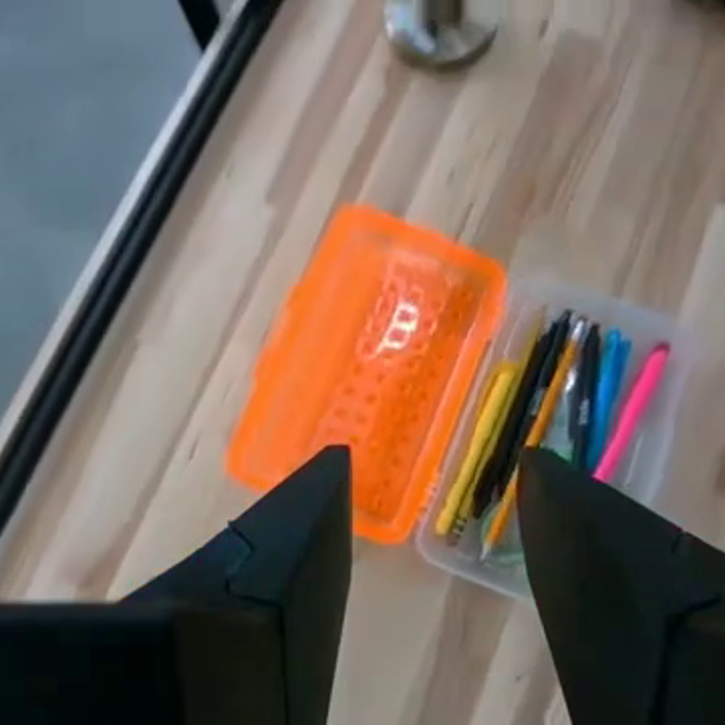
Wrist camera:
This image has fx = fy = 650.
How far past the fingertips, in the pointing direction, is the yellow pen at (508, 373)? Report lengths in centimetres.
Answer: approximately 34.5 cm
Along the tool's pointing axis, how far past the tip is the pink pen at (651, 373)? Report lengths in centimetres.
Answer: approximately 33.5 cm
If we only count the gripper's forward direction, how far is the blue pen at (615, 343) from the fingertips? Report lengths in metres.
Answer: approximately 0.353 m
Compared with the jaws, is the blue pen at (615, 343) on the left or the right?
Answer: right
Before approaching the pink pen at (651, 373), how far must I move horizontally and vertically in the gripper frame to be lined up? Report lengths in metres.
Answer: right by 0.176 m and down by 0.105 m
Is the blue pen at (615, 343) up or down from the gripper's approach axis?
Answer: down
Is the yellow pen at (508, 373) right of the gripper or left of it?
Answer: right
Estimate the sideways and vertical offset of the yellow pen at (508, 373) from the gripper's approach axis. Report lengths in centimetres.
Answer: right by 7.7 cm and down by 10.9 cm
